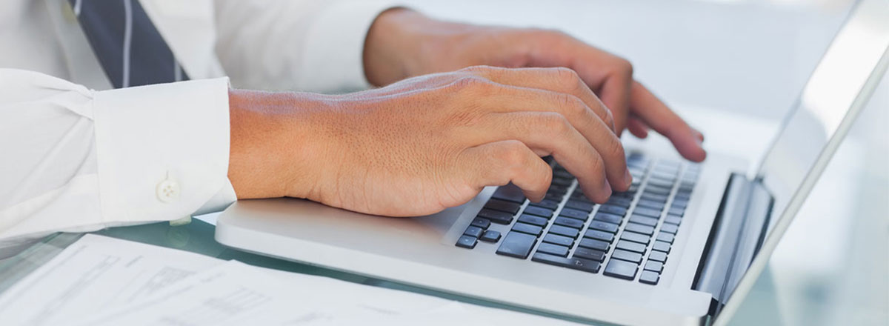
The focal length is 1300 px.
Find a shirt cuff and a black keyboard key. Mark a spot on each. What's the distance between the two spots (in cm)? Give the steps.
Shirt cuff: pixel (163, 151), depth ≈ 65.2 cm
Black keyboard key: pixel (567, 262), depth ≈ 61.7 cm
Offset in the image plane ≈ 20.6 cm
Depth offset = 65.2 − 61.7 = 3.5 cm
Total distance = √(offset in the image plane² + depth offset²) = √(20.6² + 3.5²) = 20.9 cm
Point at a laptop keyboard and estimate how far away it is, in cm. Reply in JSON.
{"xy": [593, 226], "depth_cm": 68.4}
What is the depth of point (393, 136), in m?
0.677
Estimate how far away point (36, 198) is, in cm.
63.3
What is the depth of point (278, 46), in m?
1.009
